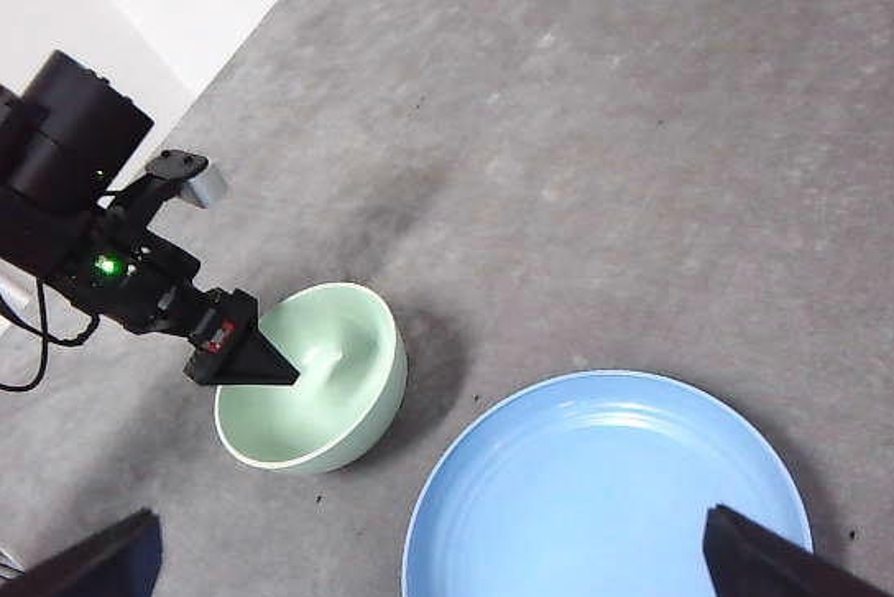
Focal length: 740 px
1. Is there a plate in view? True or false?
True.
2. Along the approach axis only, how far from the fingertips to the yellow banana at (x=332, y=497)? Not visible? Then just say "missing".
missing
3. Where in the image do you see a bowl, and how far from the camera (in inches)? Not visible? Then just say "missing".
(x=339, y=388), 20.2 inches
